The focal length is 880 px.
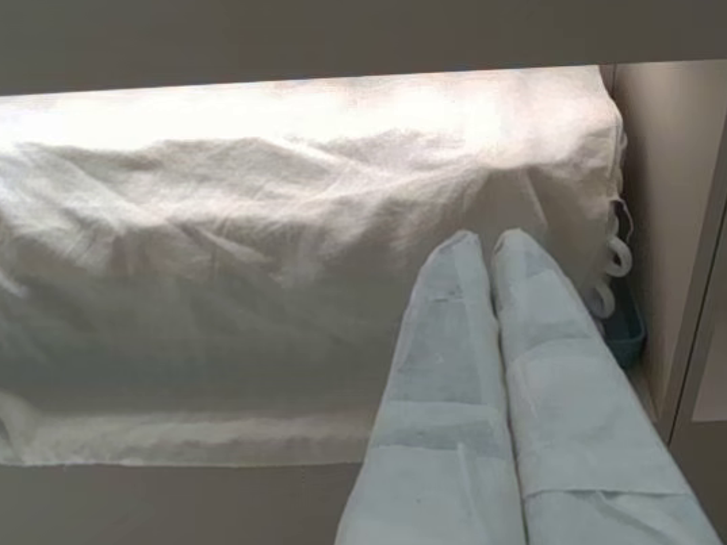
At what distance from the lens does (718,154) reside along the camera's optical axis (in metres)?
0.642

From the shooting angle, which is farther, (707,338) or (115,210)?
(115,210)

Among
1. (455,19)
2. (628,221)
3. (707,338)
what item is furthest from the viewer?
(628,221)

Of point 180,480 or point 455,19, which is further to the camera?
point 180,480

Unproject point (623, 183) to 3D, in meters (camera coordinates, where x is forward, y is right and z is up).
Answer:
(0.890, 0.269, 0.092)

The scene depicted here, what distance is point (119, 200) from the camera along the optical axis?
0.880 metres

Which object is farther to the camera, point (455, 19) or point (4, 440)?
point (4, 440)

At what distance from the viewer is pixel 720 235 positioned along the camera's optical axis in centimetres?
69.2

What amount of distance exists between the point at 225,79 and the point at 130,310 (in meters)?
0.348

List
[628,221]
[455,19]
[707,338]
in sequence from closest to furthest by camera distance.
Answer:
1. [455,19]
2. [707,338]
3. [628,221]

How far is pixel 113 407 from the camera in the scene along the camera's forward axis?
90.4 cm

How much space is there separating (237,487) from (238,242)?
0.266 meters

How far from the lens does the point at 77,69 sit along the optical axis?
0.605 metres

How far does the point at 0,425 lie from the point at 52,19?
0.481 meters

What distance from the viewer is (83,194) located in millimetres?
886

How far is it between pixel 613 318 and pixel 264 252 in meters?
0.355

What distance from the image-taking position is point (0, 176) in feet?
2.932

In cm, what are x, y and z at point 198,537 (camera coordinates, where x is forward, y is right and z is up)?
(99.0, -18.5, -30.1)

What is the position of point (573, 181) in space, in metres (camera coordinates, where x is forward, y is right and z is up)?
(0.815, 0.198, 0.085)

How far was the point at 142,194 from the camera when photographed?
881mm

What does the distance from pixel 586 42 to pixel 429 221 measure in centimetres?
27.4

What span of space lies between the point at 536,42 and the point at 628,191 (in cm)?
33.9

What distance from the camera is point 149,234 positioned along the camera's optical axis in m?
0.861
